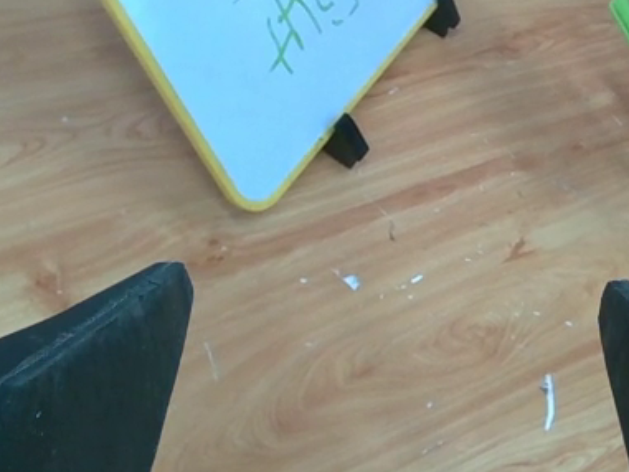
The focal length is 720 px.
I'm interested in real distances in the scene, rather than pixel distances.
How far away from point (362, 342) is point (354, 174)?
4.61 inches

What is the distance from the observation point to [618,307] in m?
0.131

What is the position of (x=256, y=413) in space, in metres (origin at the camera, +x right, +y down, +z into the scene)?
(-0.029, 0.093, 0.388)

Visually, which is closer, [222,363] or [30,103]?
[222,363]

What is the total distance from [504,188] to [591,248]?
0.235ft

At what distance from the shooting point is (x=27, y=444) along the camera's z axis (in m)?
0.092

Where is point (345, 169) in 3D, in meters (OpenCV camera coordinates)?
(0.022, -0.045, 0.473)

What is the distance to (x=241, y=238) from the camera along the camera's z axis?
0.438 metres

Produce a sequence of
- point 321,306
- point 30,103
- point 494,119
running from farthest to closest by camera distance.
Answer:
1. point 494,119
2. point 30,103
3. point 321,306

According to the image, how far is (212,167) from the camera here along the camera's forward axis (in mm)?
388

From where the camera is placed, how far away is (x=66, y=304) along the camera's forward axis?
1.329ft

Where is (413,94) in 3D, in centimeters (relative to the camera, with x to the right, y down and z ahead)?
(7.3, -10.4, 51.4)

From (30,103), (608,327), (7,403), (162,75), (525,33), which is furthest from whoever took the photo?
(525,33)

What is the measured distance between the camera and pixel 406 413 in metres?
0.398

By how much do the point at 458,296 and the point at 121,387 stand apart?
34.1 cm

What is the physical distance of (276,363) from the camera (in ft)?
1.321

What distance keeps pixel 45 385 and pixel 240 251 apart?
339mm

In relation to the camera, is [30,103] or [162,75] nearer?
[162,75]

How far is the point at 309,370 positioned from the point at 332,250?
7.8 cm

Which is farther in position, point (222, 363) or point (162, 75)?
point (222, 363)

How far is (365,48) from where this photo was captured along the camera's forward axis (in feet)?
1.537

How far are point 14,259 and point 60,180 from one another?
5.6 centimetres

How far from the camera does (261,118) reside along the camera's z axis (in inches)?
16.06
